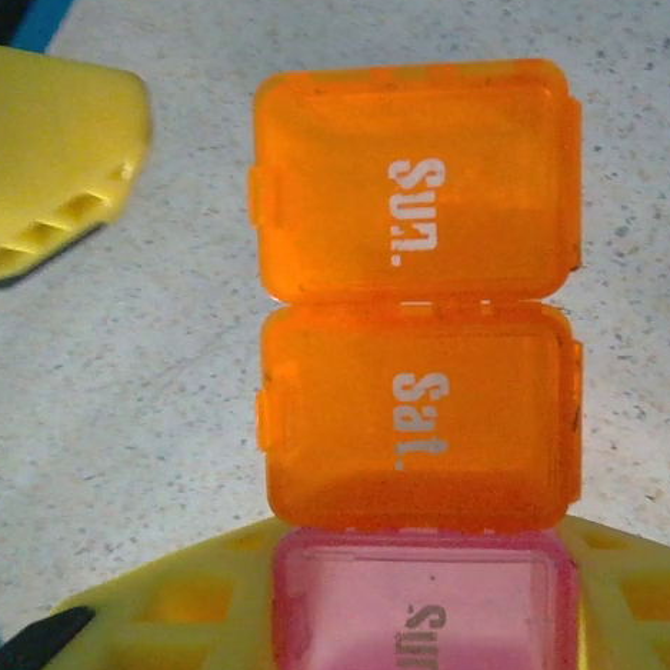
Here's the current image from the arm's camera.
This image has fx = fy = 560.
How big is the end orange lid at pixel [407, 182] along its longest side? No need to be exact.
=> 4 centimetres
Tell me the width of the end orange lid at pixel [407, 182] in the real world. No need to be exact.
=> 3 centimetres
Work out how far the end orange lid at pixel [407, 182] is from the camera's viewpoint. No need to be exact.
=> 7 centimetres
